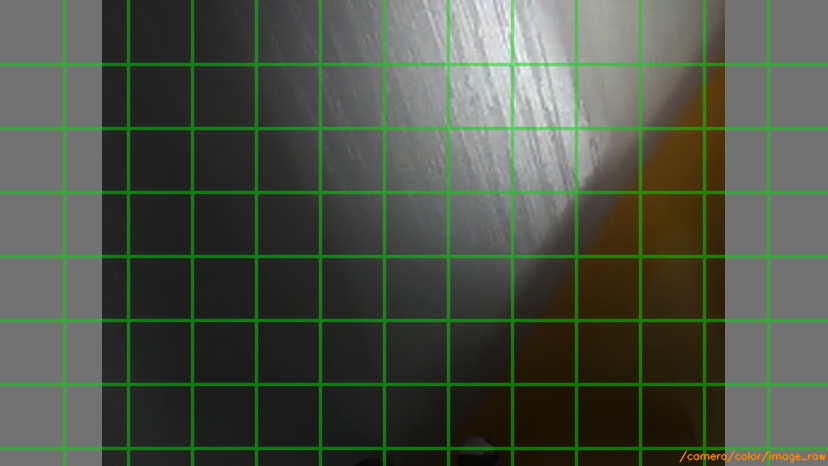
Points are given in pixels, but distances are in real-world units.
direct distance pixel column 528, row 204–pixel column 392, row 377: 33 mm.
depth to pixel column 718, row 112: 138 mm.
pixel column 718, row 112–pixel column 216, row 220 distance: 73 mm.
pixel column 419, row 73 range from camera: 132 mm.
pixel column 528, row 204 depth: 142 mm.
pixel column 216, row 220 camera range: 130 mm.
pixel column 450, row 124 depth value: 135 mm.
